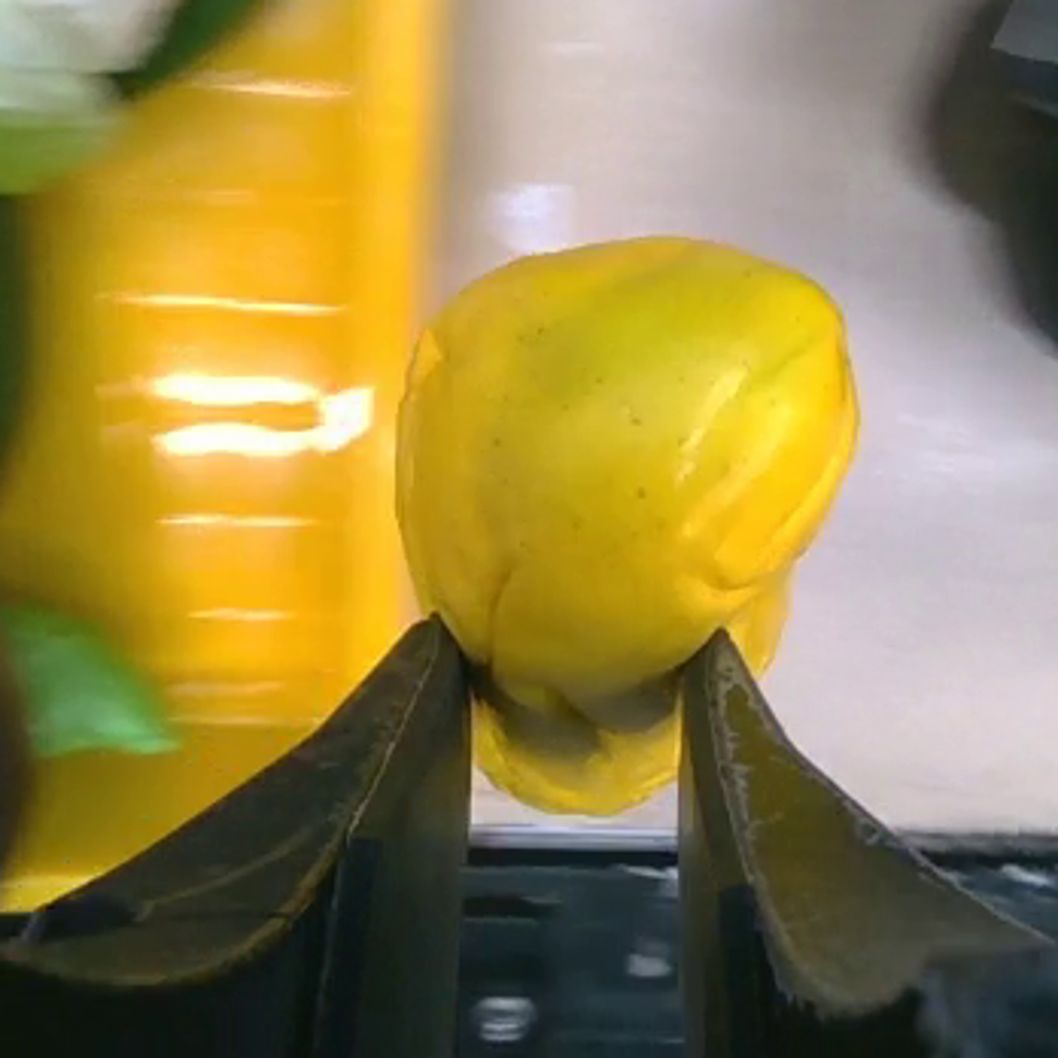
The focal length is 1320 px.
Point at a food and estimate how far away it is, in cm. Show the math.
Position in the image: (624, 424)
Edges: (399, 432), (786, 587)
Size in pixels = √((786 − 399)² + (587 − 432)²) = 417 px
Real size ≈ 4.2 cm
Depth = focal length × real size / size in pixels = 1320 × 4.2 / 417 = 13.3 cm
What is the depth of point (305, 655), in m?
0.352
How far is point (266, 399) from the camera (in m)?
0.328
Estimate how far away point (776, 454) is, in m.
0.127
